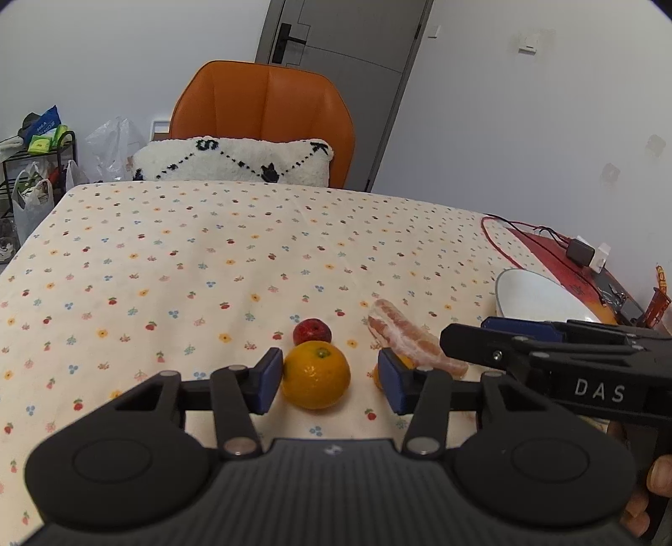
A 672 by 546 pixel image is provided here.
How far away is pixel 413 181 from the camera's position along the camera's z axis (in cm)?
162.0

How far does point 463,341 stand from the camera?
6.02 inches

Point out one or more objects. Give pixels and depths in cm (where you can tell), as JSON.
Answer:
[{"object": "worktop", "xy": [177, 261], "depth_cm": 24.0}, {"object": "small orange fruit", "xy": [405, 361]}, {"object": "peeled pink citrus segment", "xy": [410, 338], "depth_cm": 21.3}, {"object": "small red fruit", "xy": [312, 331], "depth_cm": 19.7}, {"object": "orange mandarin", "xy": [316, 375], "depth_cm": 15.7}]

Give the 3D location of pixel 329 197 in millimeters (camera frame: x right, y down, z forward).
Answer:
(-4, -114, 419)

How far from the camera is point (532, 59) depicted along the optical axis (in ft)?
2.620

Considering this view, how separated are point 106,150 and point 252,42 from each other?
3.007 feet

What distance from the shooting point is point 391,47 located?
143.1 cm

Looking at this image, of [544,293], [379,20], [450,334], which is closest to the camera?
[450,334]

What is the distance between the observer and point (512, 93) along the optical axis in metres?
0.938

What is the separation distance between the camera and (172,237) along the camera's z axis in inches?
10.41

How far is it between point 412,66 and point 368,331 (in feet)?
6.264

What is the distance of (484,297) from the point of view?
1.050 feet

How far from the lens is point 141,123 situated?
1316 millimetres

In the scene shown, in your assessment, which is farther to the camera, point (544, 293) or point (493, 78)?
point (493, 78)

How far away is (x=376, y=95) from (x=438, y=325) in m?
1.795

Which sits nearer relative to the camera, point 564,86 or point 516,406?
point 516,406

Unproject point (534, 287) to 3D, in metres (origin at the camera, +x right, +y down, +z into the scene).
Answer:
(0.238, 0.008, 0.313)

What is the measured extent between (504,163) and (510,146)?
0.074 m
